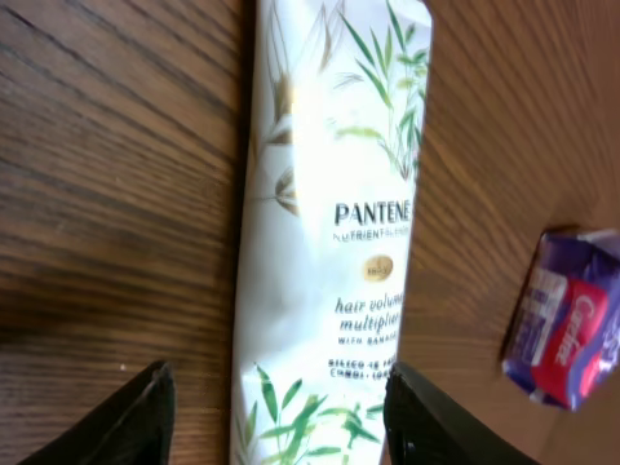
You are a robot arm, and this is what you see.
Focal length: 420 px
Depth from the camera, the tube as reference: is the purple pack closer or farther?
Farther
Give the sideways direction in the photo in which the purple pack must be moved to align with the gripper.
Left
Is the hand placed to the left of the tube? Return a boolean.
True
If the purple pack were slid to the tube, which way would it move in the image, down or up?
Up
